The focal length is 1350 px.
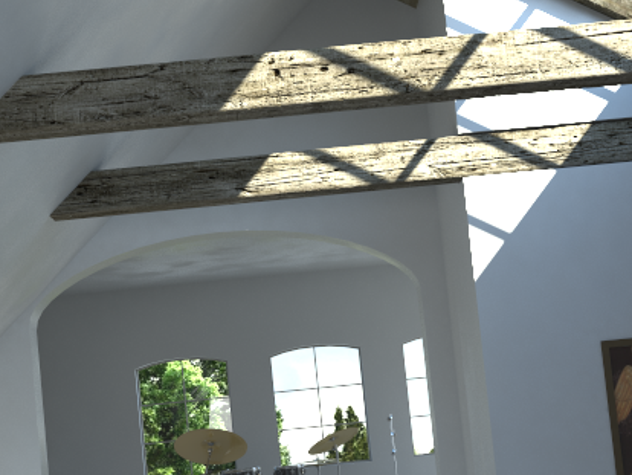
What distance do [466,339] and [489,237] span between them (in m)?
0.81

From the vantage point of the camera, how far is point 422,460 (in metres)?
13.8

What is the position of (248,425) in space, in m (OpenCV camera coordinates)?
(-0.70, 1.94, 13.86)

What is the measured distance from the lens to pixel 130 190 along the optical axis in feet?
25.2

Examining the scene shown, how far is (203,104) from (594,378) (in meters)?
3.05

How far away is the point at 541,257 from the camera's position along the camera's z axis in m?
7.67

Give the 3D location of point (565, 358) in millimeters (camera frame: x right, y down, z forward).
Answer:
(1403, 679, 7579)

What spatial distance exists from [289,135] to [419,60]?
130 inches

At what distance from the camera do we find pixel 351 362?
46.2ft

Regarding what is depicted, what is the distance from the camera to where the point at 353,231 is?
8.96m

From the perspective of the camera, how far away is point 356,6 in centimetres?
919

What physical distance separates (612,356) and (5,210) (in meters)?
3.41

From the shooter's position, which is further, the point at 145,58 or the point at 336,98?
the point at 145,58

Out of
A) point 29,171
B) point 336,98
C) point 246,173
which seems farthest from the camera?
point 246,173

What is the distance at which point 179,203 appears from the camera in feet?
25.3

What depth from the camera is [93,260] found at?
8896mm

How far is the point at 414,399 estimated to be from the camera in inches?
553

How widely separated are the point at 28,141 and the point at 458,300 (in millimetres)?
3083

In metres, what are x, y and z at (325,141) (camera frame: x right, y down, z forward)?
(0.07, -0.63, 9.05)

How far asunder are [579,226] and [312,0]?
2612 mm

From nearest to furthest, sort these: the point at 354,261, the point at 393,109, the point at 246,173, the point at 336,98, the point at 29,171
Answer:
the point at 336,98 < the point at 29,171 < the point at 246,173 < the point at 393,109 < the point at 354,261

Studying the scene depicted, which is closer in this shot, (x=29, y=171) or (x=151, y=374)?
(x=29, y=171)
